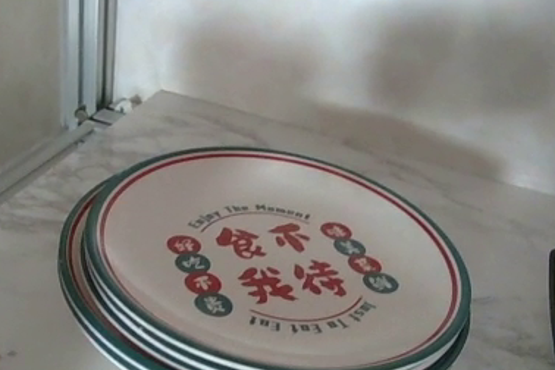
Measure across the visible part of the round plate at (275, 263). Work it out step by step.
True span ~ 17.8 cm
Edge pixels: (89, 221), (467, 307)
Span in pixels = sqrt((467 - 89)**2 + (307 - 221)**2) = 388 px
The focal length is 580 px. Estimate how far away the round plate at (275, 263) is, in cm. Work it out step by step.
Distance = focal length * true span / span in pixels = 580 * 17.8 / 388 = 26.6 cm
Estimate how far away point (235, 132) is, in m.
0.470
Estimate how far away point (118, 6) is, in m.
0.496
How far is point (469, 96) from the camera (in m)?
0.433
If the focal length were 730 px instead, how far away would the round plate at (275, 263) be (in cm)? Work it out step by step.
Distance = focal length * true span / span in pixels = 730 * 17.8 / 388 = 33.5 cm
